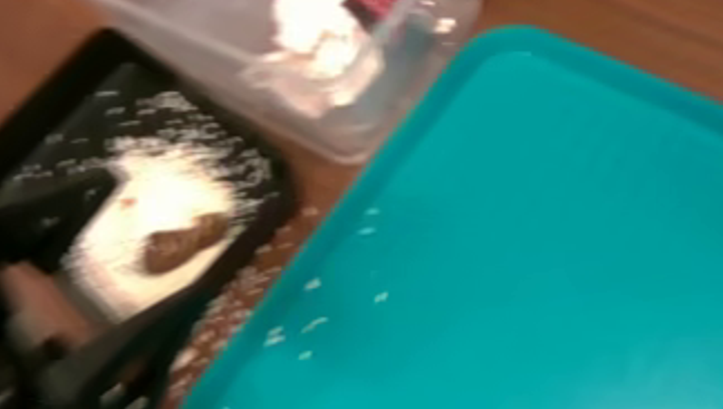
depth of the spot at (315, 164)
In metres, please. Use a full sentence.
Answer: From the lens, the spot at (315, 164) is about 0.581m away.
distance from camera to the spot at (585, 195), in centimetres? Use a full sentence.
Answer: The distance between the lens and the spot at (585, 195) is 49.7cm.
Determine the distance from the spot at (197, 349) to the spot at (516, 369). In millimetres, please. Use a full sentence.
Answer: The spot at (197, 349) and the spot at (516, 369) are 233mm apart.
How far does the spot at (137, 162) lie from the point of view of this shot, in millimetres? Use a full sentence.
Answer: Seen from the camera, the spot at (137, 162) lies at a depth of 632mm.
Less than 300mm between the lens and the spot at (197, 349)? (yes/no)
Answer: No.
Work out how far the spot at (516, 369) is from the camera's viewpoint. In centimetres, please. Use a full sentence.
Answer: The spot at (516, 369) is at a depth of 45.6cm.
